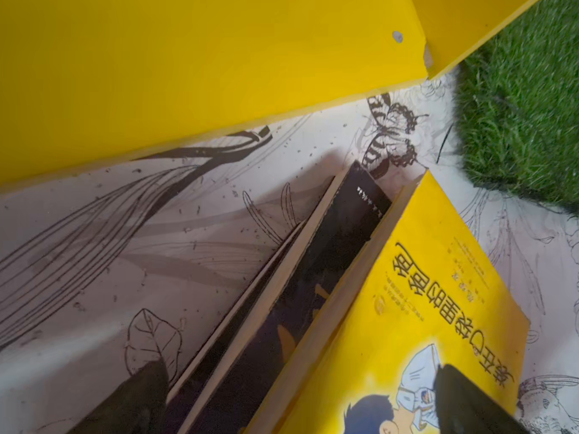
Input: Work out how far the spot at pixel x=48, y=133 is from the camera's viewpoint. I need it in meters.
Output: around 0.152m
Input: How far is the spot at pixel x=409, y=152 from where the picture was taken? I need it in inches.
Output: around 9.2in
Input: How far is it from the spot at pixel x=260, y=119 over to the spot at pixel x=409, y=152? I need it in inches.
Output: around 5.0in
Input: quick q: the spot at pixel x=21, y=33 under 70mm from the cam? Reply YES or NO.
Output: NO
